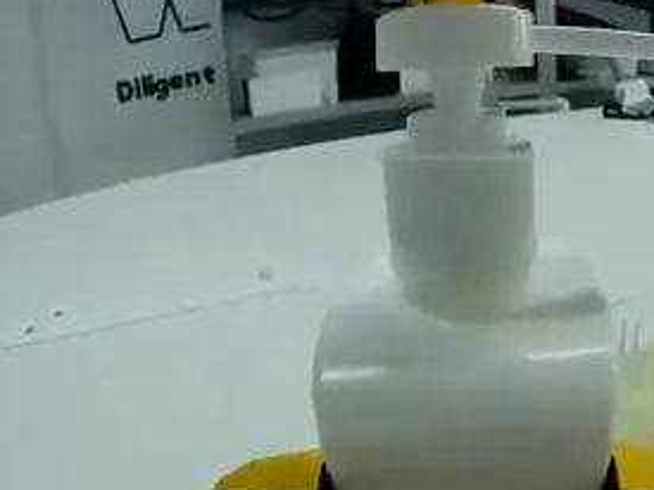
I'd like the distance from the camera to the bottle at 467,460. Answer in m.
approximately 0.083 metres
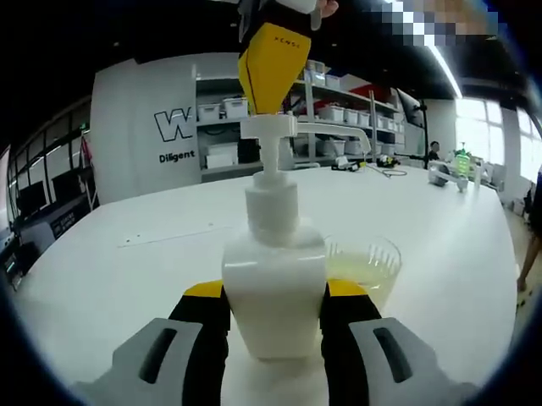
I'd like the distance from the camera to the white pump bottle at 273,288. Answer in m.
approximately 0.084 metres
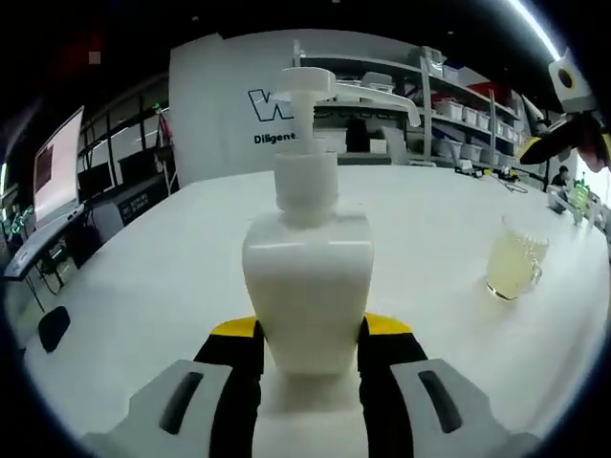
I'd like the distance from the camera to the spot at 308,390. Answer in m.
approximately 0.119 metres
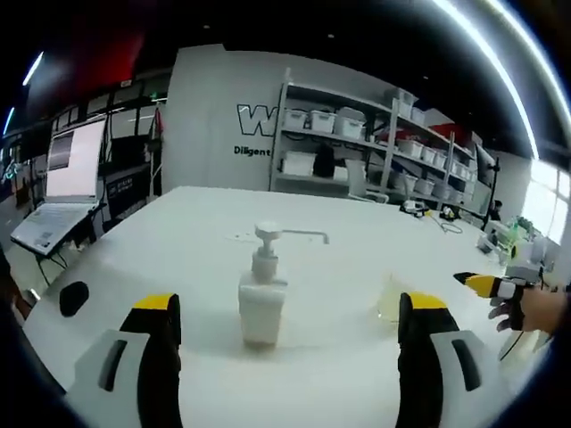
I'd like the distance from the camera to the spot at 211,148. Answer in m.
approximately 2.351 metres
